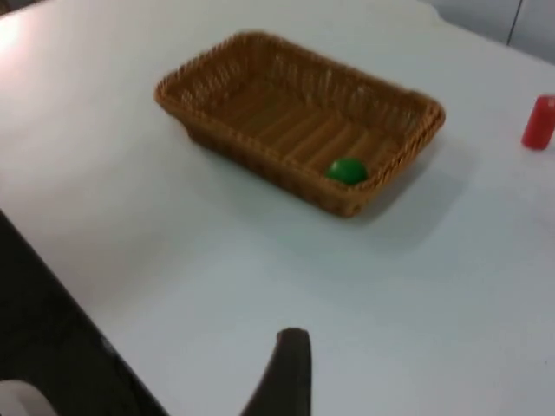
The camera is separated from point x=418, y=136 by 538 millimetres.
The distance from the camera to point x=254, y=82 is 703 millimetres.
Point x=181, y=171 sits 602 millimetres from the camera.
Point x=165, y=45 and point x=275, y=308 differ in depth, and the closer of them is point x=275, y=308.
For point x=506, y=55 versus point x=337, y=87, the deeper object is point x=506, y=55.
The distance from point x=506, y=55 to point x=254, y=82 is 359 millimetres.
